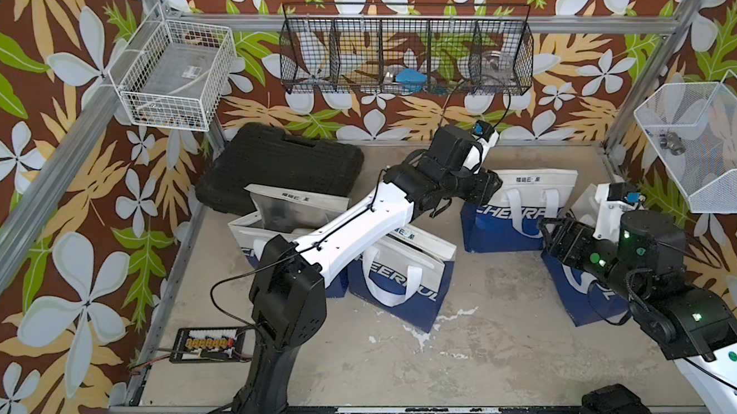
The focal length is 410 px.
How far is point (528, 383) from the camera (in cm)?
81.9
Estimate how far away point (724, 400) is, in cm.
43.1
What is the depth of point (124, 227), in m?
0.831
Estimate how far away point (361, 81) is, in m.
1.099
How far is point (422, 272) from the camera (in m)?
0.713
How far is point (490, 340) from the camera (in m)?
0.869
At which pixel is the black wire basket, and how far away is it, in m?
(346, 49), 0.997 m
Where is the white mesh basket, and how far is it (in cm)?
(722, 150), 83.5 cm
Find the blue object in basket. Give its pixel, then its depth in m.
(410, 79), 0.966 m
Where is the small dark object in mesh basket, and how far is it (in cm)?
(671, 141), 86.4 cm
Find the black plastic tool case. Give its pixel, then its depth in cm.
(257, 156), 112.2 cm
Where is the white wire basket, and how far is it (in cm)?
(172, 73), 86.4 cm
